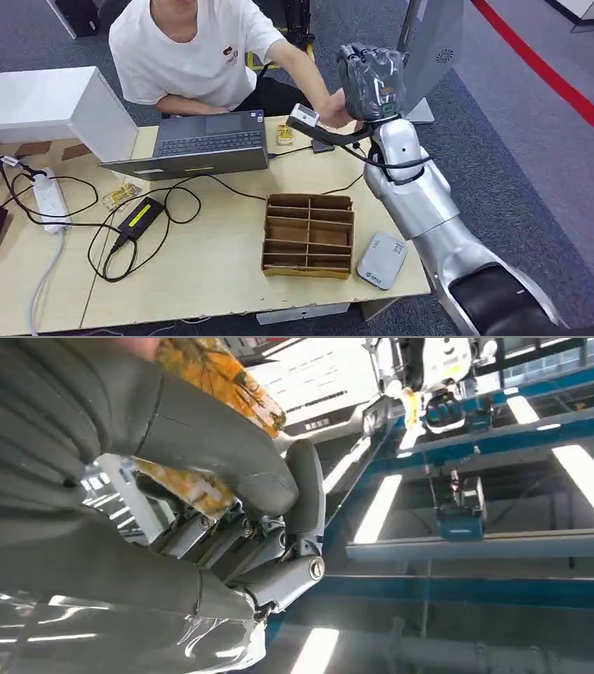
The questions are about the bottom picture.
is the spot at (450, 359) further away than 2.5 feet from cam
yes
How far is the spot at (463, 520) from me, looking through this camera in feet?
6.5 feet
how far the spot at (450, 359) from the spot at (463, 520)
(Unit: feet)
3.2 feet
